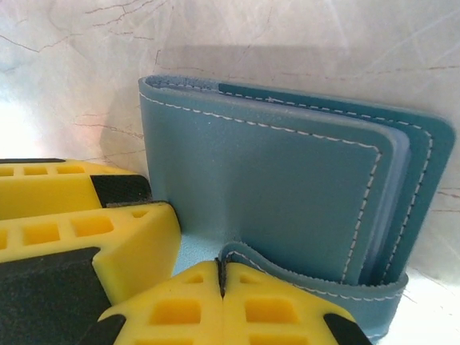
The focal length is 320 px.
**Question:** What's the card holder seen at (322, 182)'s width in mm? Leave out the unit.
**Answer:** 48

**Question:** real length of the card holder seen at (322, 182) in mm? Leave out the unit.
**Answer:** 80

**Question:** distance camera the card holder seen at (322, 182)
[mm] Leave out the unit.
**Answer:** 72

